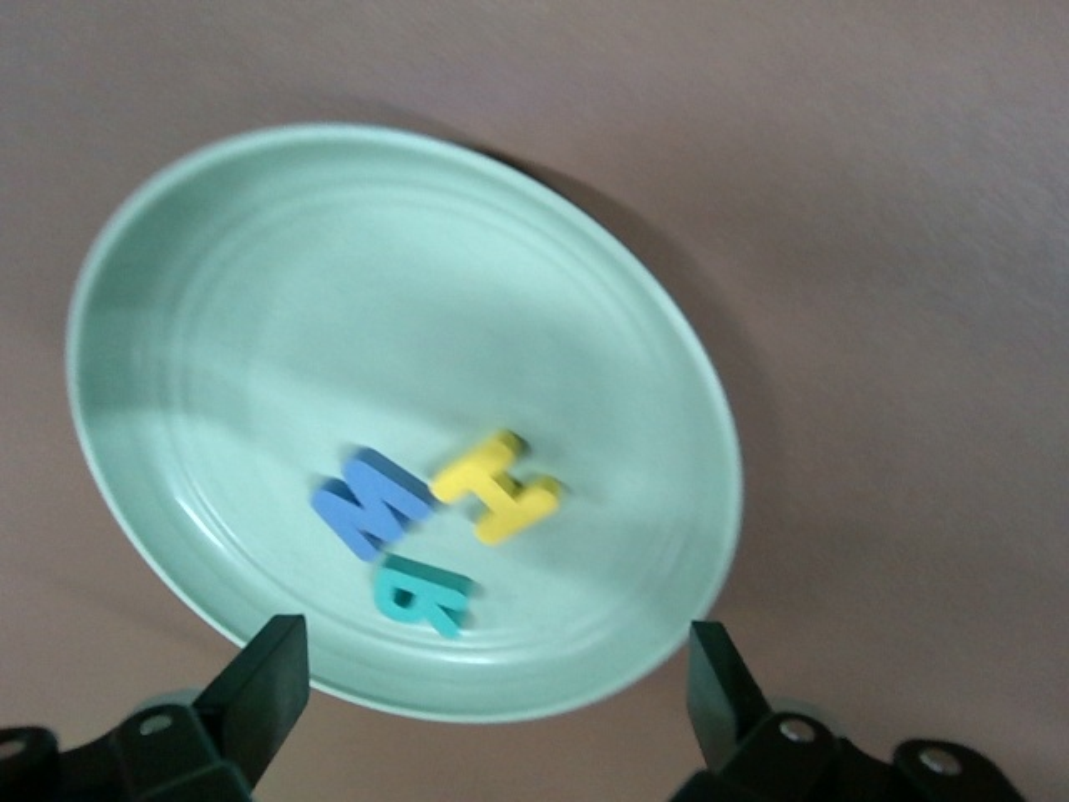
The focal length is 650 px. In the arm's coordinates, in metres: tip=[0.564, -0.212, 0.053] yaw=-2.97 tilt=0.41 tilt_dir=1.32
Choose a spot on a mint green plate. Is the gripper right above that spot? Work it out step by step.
Mint green plate: pixel (309, 293)
Where the gripper would land: (536, 523)
Error right in the picture: about -0.066 m
Error up in the picture: about 0.075 m
Picture right, in the arm's axes = (cos(yaw), sin(yaw)) = (cos(-2.97), sin(-2.97)) = (-0.985, -0.171)
Picture up, in the arm's axes = (-sin(yaw), cos(yaw)) = (0.171, -0.985)
Move = error right * picture right + error up * picture up = -0.066 * (-0.985, -0.171) + 0.075 * (0.171, -0.985) = (0.078, -0.063) m
Goal = tip + move = (0.564, -0.212) + (0.078, -0.063) = (0.642, -0.275) m
Length of the move = sqrt(0.078^2 + (-0.063)^2) = 0.100 m
Lined up (within 0.02 m)? 0.100 >= 0.02, so no
